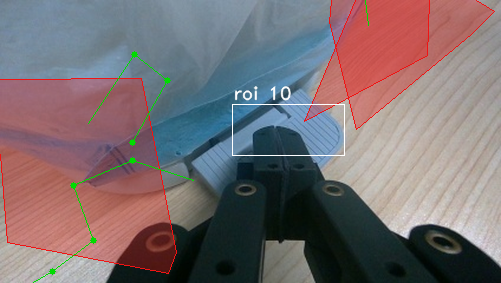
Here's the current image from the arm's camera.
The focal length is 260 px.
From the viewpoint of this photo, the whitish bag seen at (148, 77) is 0.056 m away.
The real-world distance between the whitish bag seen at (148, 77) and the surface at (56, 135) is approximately 0.028 m.
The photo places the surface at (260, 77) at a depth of 0.087 m.
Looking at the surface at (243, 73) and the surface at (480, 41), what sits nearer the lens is the surface at (243, 73).
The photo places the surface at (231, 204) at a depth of 0.064 m.
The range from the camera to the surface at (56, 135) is 0.061 m.
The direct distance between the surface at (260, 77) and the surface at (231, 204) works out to 0.045 m.
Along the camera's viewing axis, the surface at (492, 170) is 0.126 m out.
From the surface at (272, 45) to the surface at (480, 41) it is 0.199 m.
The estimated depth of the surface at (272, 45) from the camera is 0.079 m.
